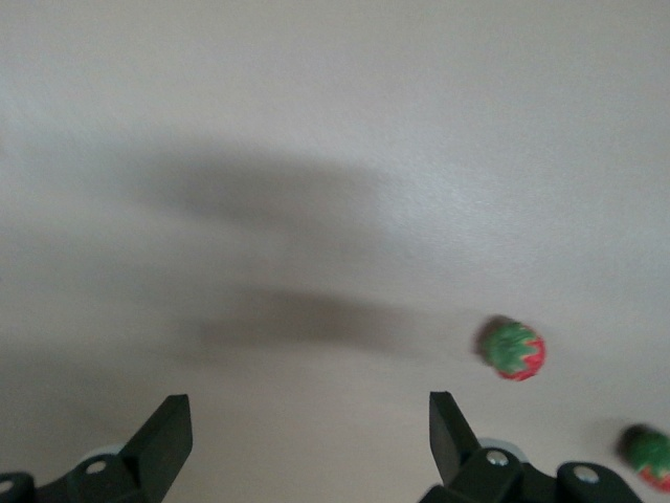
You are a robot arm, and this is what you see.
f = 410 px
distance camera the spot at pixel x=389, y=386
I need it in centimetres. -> About 25.4 centimetres.
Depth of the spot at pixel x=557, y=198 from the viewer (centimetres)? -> About 23.4 centimetres.
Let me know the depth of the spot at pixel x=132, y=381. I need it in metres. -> About 0.253 metres.
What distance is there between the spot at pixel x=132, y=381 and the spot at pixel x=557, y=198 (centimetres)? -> About 28.1 centimetres.
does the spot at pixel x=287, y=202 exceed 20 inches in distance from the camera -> No.
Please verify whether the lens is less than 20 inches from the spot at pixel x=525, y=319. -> Yes.
